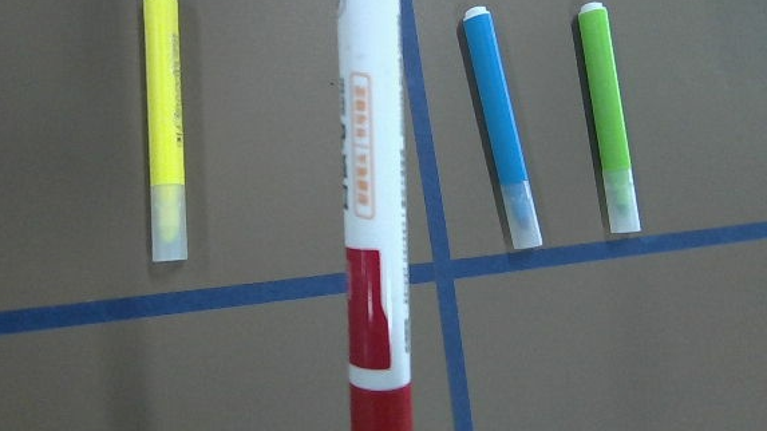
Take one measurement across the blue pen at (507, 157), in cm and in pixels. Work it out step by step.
True size ≈ 13.2 cm
Edge pixels: (474, 7), (528, 247)
Size in the image = √((528 - 474)² + (247 - 7)²) = 246 px
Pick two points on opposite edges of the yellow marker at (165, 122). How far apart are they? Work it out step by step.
True size ≈ 1.5 cm
Edge pixels: (149, 123), (182, 122)
Size in the image = √((182 - 149)² + (123 - 122)²) = 33 px
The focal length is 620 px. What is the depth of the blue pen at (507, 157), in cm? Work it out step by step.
Distance = focal length × true size / size in the image = 620 × 13.2 / 246 = 33.3 cm
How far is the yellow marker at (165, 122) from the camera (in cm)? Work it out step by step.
Distance = focal length × true size / size in the image = 620 × 1.5 / 33 = 28.2 cm
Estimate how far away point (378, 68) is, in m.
0.14
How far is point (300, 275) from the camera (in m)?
0.31
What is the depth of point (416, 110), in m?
0.33
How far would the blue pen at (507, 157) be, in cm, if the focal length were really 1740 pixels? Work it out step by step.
Distance = focal length × true size / size in the image = 1740 × 13.2 / 246 = 93.4 cm
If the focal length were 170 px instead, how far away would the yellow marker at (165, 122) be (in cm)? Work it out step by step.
Distance = focal length × true size / size in the image = 170 × 1.5 / 33 = 7.7 cm
